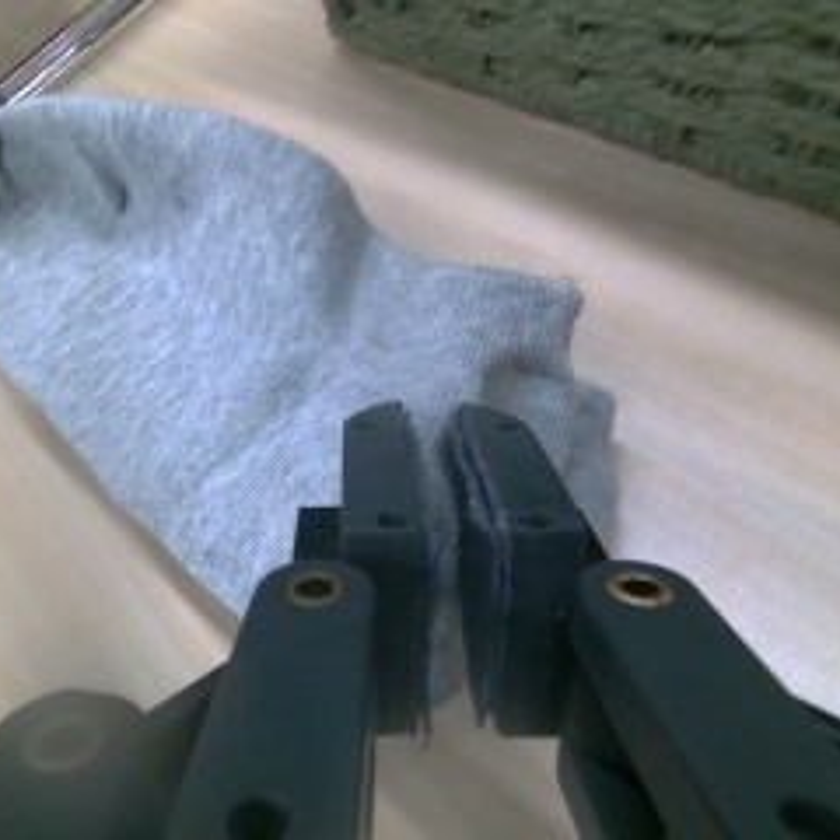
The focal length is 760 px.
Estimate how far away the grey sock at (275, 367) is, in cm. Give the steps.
True size ~ 7.2 cm
Endpoints: (180, 557), (357, 207)
Size in the image = sqrt((357 - 180)**2 + (557 - 207)**2) = 392 px
Depth = focal length * true size / size in the image = 760 * 7.2 / 392 = 14.0 cm
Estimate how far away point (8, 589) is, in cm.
16.9
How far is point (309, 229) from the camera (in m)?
0.137
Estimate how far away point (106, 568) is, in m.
0.165
